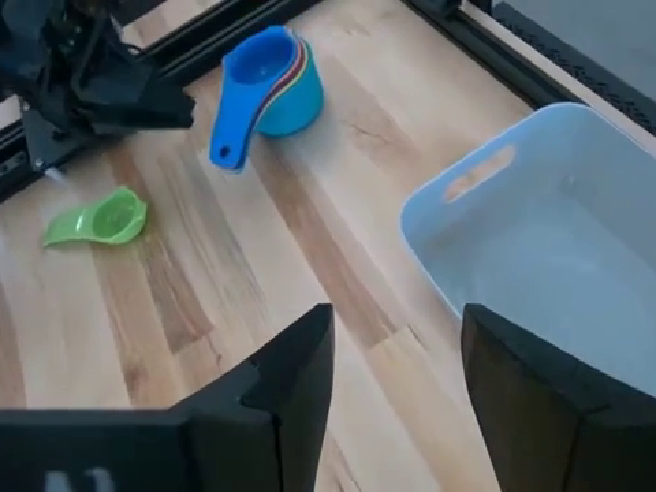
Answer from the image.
Give the depth of the point at (x=160, y=402) relative to the camera. Roughly is fine. around 34 centimeters
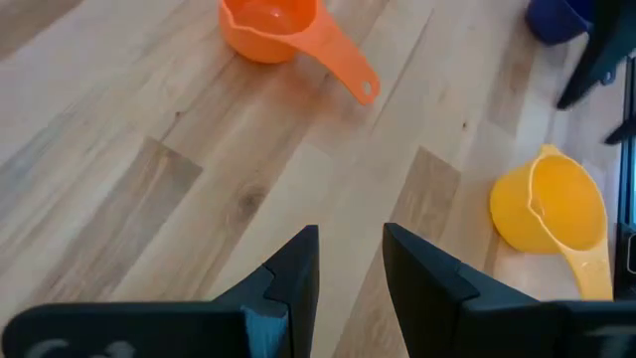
Give the depth of the point at (x=10, y=174) relative to the camera. Roughly is fine. around 18 centimeters
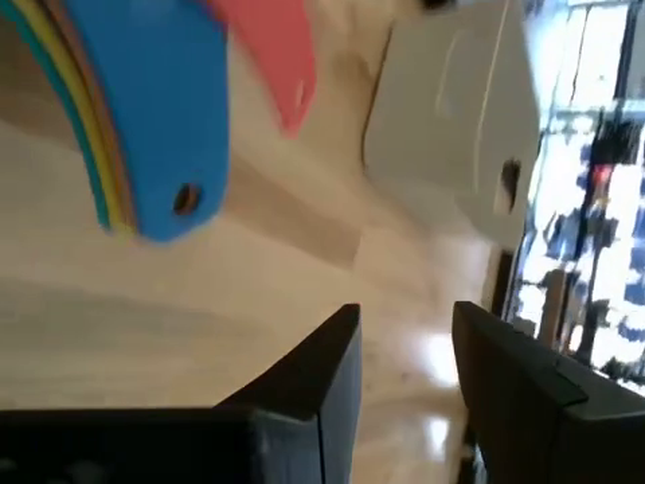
Give the depth of the point at (x=336, y=62) relative to the camera. Roughly is fine. around 28 centimeters
